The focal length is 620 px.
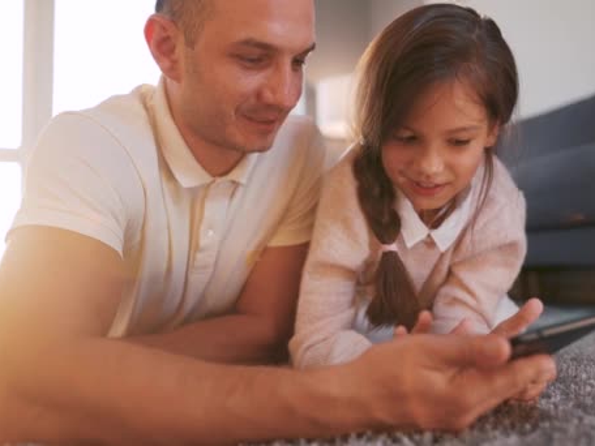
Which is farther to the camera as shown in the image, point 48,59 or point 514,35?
point 48,59

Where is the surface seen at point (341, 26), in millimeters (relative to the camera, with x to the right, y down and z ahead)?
(309, -1392, 4431)

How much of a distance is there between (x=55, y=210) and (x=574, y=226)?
1.66 metres

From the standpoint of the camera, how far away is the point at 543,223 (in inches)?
79.1

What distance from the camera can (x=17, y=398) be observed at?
569 millimetres

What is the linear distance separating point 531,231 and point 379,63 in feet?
4.63

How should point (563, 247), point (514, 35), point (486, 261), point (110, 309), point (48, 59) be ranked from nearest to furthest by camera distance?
point (110, 309) → point (486, 261) → point (563, 247) → point (514, 35) → point (48, 59)

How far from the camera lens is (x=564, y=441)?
0.50 metres

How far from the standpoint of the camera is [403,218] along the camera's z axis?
930mm

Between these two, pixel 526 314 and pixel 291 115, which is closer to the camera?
pixel 526 314

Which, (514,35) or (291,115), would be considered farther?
(514,35)

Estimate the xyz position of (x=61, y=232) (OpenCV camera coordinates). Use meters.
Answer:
(-0.26, 0.01, 0.68)

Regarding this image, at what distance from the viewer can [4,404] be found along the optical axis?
1.89 ft

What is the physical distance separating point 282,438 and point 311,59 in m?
3.98

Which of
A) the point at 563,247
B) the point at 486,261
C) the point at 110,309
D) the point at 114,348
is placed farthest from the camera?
the point at 563,247

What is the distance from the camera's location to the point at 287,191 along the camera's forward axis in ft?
3.24

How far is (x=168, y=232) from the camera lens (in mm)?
866

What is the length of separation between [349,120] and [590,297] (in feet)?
4.61

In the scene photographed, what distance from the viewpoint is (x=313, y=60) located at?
4334mm

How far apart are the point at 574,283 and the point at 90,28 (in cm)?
340

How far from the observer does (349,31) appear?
446cm

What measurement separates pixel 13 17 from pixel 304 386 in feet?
14.0

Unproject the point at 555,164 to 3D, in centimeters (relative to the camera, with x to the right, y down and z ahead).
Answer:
(79, -18, 192)
